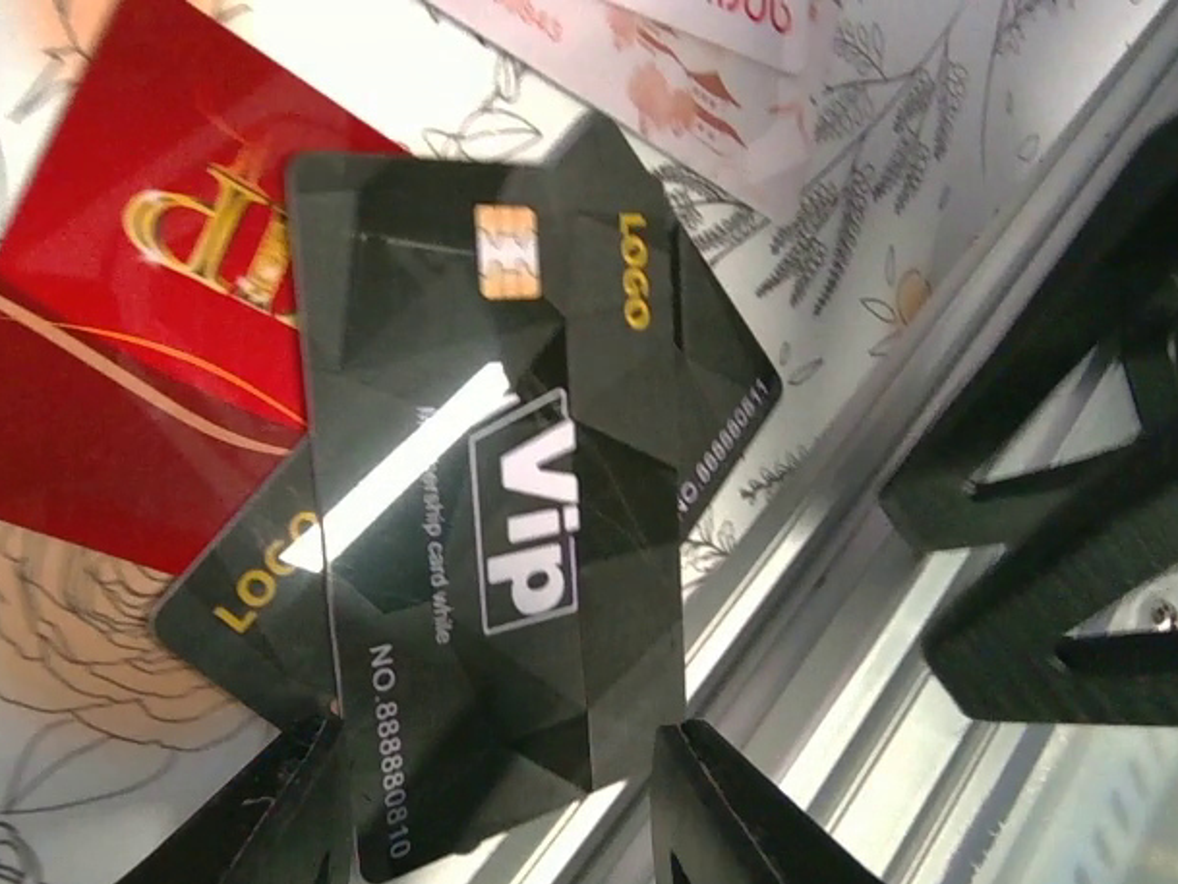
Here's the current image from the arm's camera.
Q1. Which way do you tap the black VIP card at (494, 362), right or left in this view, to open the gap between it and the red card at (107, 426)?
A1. right

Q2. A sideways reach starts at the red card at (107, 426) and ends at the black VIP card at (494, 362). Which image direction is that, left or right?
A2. right

